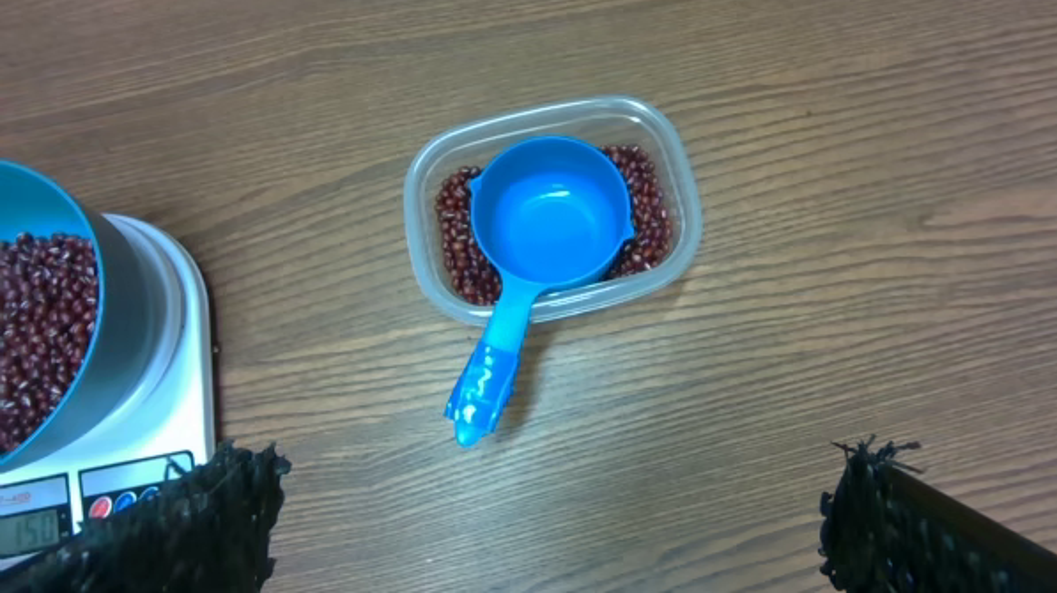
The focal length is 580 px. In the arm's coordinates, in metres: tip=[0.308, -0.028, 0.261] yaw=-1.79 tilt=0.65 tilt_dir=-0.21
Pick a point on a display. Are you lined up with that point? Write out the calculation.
Display: at (29, 530)
Where the gripper would land if it went straight down: (563, 425)
Offset right in the image ≈ -0.311 m
Offset up in the image ≈ -0.063 m
Image right, in the arm's axes = (cos(yaw), sin(yaw)) = (cos(-1.79), sin(-1.79)) = (-0.217, -0.976)
Image up, in the arm's axes = (-sin(yaw), cos(yaw)) = (0.976, -0.217)
Move = offset right × image right + offset up × image up = -0.311 × (-0.217, -0.976) + (-0.063) × (0.976, -0.217) = (0.006, 0.317) m
Target = tip + move = (0.308, -0.028) + (0.006, 0.317) = (0.314, 0.289) m
Distance to move = √(0.006² + 0.317²) = 0.317 m
Lined up (within 0.02 m)? 0.317 ≥ 0.02, so no
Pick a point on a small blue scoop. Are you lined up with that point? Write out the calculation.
Small blue scoop: at (553, 227)
Where the gripper would land if it went straight down: (563, 425)
Offset right in the image ≈ -0.007 m
Offset up in the image ≈ 0.120 m
Image right, in the arm's axes = (cos(yaw), sin(yaw)) = (cos(-1.79), sin(-1.79)) = (-0.217, -0.976)
Image up, in the arm's axes = (-sin(yaw), cos(yaw)) = (0.976, -0.217)
Move = offset right × image right + offset up × image up = -0.007 × (-0.217, -0.976) + 0.120 × (0.976, -0.217) = (0.119, -0.019) m
Target = tip + move = (0.308, -0.028) + (0.119, -0.019) = (0.427, -0.047) m
Distance to move = √(0.119² + (-0.019)²) = 0.121 m
Lined up (within 0.02 m)? 0.121 ≥ 0.02, so no
